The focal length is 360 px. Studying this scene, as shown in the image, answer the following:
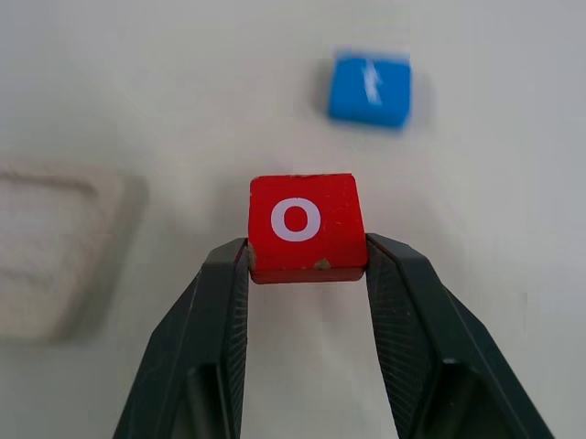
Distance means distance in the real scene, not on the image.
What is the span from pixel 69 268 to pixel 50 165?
0.04 m

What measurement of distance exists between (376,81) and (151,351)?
0.12 metres

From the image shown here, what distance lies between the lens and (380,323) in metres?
0.09

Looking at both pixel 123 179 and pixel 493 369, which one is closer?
pixel 493 369

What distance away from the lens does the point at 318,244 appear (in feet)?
0.32

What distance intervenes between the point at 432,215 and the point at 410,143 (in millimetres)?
31

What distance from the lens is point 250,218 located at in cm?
10.2

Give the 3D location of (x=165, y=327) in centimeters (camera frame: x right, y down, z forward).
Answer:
(-2.2, 2.0, 6.6)

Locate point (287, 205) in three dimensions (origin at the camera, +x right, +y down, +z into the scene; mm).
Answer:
(0, -4, 105)

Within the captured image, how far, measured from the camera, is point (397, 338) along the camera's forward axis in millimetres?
73

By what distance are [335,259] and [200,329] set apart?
0.143 feet

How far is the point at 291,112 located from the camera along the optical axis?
14.8 centimetres

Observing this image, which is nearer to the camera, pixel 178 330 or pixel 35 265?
pixel 178 330

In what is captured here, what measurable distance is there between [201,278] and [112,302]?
0.06m

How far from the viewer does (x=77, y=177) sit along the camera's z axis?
132 mm

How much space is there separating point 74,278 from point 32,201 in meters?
0.04

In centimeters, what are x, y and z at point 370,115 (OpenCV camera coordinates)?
(3.1, -4.0, 13.8)

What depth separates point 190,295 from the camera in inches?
2.82

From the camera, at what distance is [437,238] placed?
0.12 m

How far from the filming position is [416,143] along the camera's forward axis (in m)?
0.14
